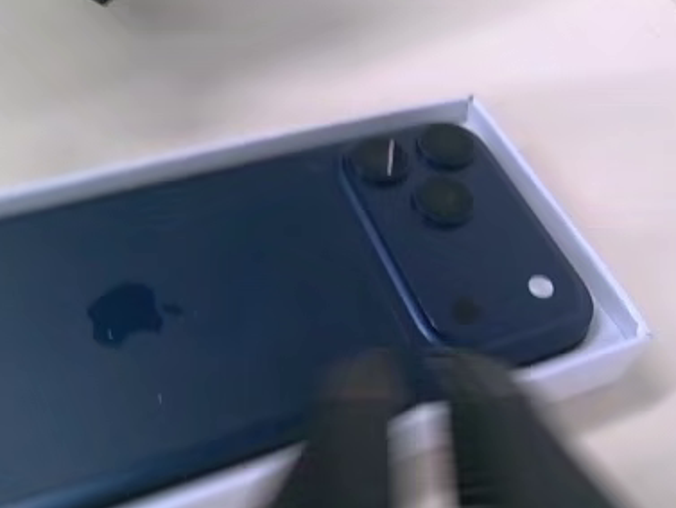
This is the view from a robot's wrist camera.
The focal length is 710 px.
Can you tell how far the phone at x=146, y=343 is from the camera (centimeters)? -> ~13.9 centimetres
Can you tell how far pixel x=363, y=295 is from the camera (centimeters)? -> ~15.1 centimetres
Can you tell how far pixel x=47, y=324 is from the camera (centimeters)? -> ~14.1 centimetres
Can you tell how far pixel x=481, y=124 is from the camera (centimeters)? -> ~20.1 centimetres
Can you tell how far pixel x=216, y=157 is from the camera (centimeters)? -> ~17.9 centimetres
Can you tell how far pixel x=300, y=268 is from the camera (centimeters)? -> ~15.5 centimetres
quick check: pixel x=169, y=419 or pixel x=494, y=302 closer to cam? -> pixel x=169, y=419
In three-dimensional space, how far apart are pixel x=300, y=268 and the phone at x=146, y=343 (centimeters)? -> ~3.7 centimetres
